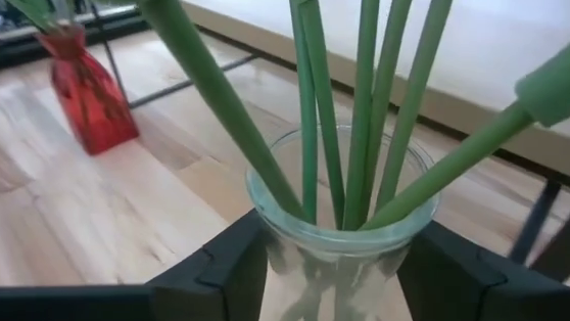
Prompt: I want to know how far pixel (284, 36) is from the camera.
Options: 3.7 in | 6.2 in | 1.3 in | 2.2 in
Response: 6.2 in

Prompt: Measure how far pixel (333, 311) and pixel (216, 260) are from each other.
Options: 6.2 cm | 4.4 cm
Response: 4.4 cm

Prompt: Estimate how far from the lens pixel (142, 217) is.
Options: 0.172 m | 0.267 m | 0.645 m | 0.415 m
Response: 0.267 m

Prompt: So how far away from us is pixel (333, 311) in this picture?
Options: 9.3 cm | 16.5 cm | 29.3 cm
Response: 9.3 cm

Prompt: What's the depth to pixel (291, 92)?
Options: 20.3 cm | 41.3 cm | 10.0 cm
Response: 41.3 cm

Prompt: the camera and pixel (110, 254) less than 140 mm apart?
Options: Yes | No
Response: No

